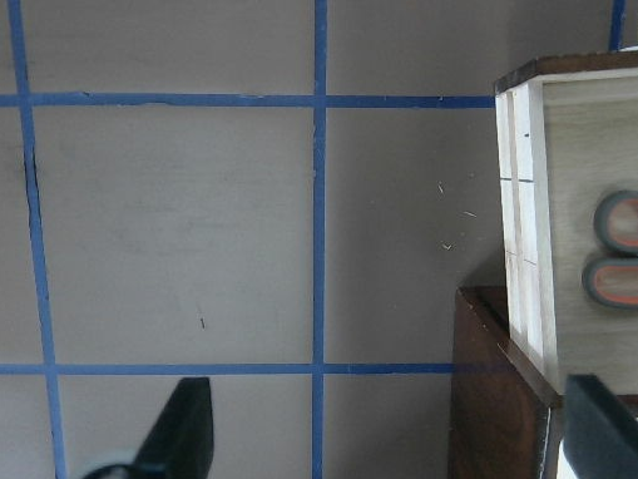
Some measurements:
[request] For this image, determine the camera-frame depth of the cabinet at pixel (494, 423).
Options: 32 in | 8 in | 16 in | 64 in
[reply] 16 in
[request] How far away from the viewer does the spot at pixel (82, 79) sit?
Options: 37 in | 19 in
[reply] 19 in
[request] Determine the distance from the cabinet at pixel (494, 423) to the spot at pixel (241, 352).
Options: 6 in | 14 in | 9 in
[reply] 9 in
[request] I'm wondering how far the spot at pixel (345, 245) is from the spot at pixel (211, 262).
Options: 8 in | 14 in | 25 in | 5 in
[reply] 5 in
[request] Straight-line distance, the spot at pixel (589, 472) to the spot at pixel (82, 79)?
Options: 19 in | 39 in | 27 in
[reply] 19 in
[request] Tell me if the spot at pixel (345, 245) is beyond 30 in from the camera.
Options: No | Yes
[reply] No
